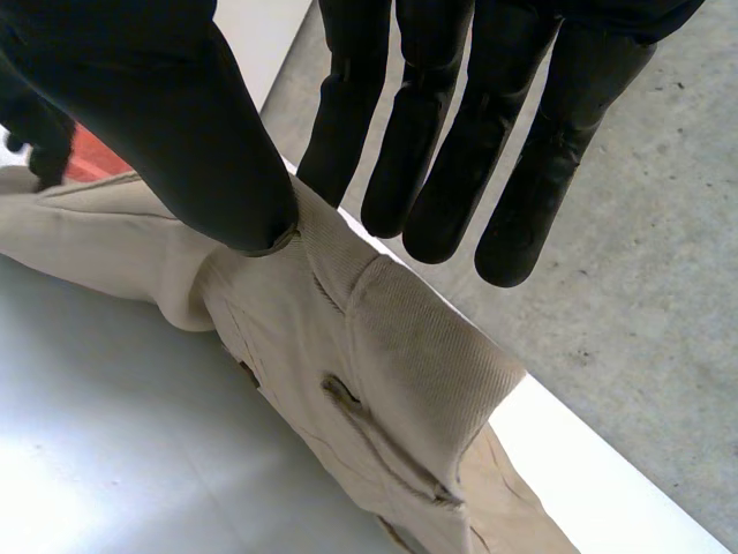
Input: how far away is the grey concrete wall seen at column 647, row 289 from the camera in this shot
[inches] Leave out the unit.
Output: 23.7
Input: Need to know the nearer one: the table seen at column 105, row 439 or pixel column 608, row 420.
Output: table seen at column 105, row 439
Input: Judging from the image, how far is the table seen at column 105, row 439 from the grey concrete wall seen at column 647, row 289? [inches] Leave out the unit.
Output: 24.9
